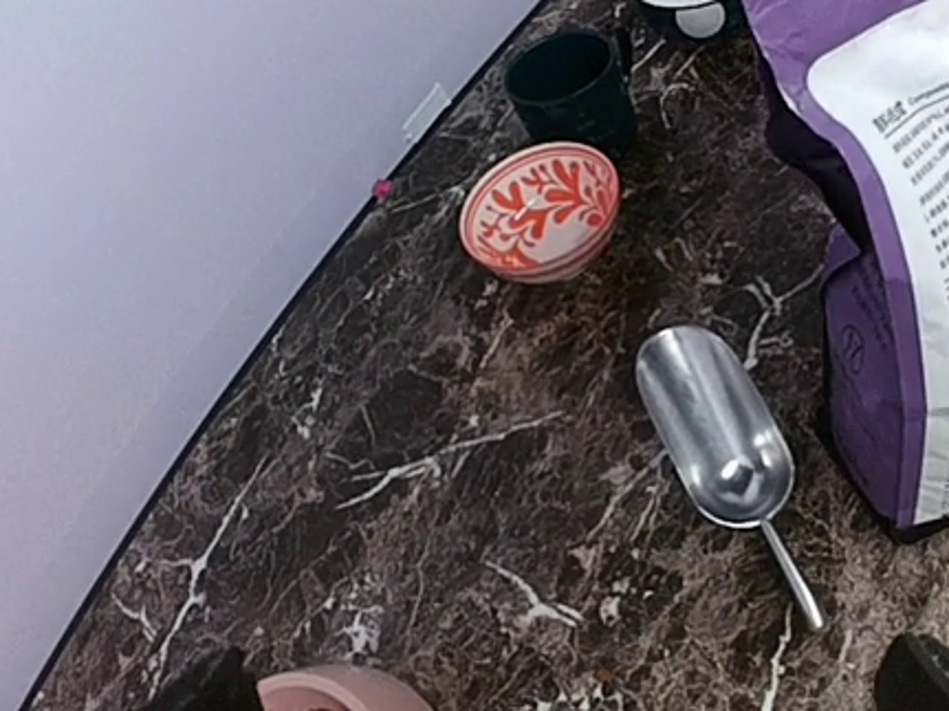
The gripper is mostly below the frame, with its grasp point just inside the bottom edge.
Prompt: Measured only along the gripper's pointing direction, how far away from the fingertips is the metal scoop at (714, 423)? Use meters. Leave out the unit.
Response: 0.265

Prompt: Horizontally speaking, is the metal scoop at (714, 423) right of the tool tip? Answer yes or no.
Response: Yes.

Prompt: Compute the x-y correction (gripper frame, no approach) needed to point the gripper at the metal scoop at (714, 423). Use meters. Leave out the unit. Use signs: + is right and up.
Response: 0.079, -0.131

